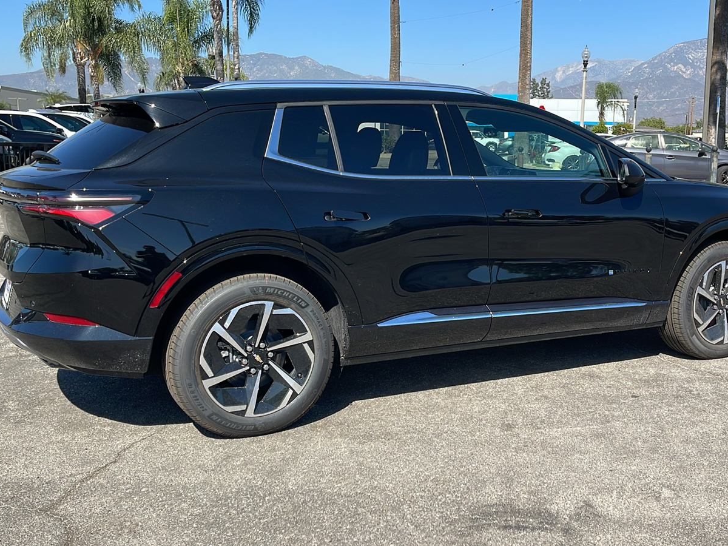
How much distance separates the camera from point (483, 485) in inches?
127

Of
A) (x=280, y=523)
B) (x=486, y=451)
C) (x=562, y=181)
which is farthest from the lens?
(x=562, y=181)

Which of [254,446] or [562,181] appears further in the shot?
[562,181]

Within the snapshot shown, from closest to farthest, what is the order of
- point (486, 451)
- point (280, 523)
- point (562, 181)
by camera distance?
point (280, 523) → point (486, 451) → point (562, 181)

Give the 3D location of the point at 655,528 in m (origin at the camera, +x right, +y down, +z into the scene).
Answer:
(1.12, 0.98, 2.84)

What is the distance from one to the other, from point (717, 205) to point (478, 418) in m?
2.20

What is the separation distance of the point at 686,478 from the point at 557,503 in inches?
25.5

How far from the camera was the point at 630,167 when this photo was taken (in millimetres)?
4429

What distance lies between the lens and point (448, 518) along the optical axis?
9.70ft

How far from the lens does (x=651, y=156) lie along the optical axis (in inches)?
717

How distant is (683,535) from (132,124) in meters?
3.10

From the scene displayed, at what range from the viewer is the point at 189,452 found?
3.63 m

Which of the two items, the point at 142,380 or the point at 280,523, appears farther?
the point at 142,380

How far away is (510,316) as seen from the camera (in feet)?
13.8

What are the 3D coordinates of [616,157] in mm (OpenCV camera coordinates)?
(1538, -706, 4537)

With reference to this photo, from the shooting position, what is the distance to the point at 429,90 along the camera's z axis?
14.1ft

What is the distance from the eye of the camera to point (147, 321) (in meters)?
3.52

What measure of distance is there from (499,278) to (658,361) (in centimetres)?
155

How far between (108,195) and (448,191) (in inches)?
67.3

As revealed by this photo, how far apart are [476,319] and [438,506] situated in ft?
4.26

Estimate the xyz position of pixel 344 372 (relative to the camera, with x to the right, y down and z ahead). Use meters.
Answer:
(-0.12, 0.64, 4.86)

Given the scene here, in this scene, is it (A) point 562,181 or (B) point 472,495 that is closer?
(B) point 472,495

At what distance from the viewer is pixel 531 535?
2.82 m
